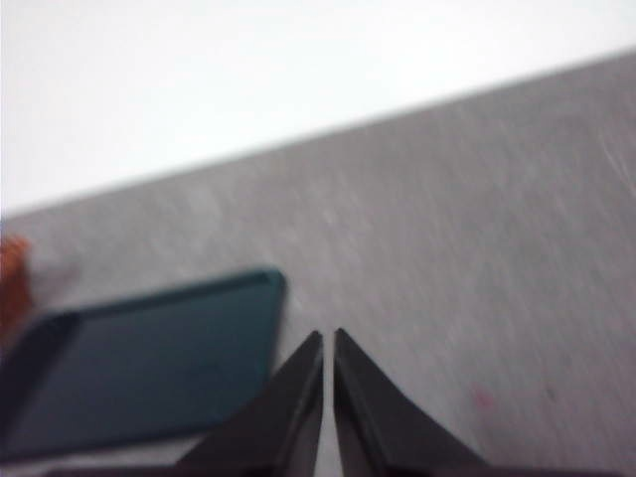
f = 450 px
* **finger-to-dark tray at pixel (140, 368) gap:** 28.4 cm
